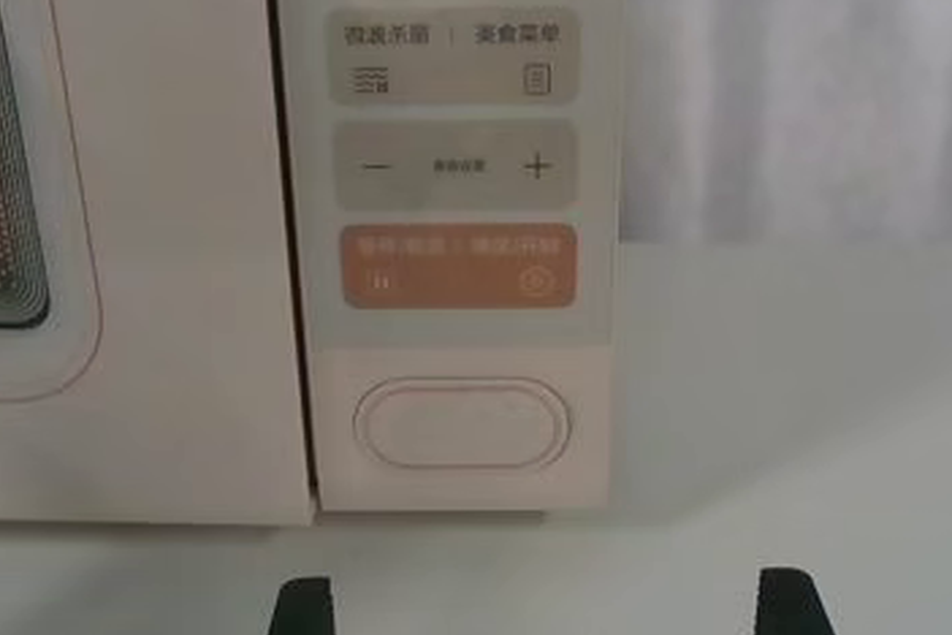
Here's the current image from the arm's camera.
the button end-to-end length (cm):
5.8
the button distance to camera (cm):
28.6
